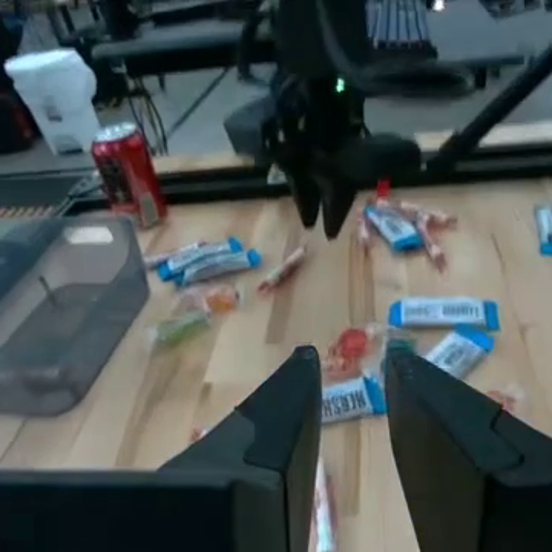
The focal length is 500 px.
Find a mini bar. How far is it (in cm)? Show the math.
Pixel: (347, 402)
Edges: (348, 379), (355, 417)
Span in the image = √((355 − 348)² + (417 − 379)²) = 39 px
Real span ≈ 2.9 cm
Depth = focal length × real span / span in the image = 500 × 2.9 / 39 = 37.2 cm
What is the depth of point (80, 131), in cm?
349.6
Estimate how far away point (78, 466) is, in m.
0.361
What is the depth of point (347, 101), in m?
0.390
